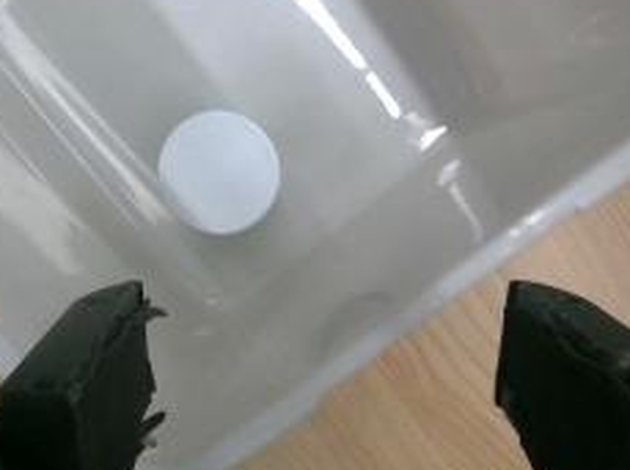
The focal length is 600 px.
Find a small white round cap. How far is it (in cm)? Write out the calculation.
Position in the image: (221, 171)
Opposite edges: (174, 127), (262, 215)
Size in pixels = sqrt((262 - 174)^2 + (215 - 127)^2) = 124 px
Real size: about 4.0 cm
Distance from the camera = focal length * real size / size in pixels = 600 * 4.0 / 124 = 19.4 cm
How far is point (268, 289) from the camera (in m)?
0.254
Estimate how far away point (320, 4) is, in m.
0.235
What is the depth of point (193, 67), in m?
0.241
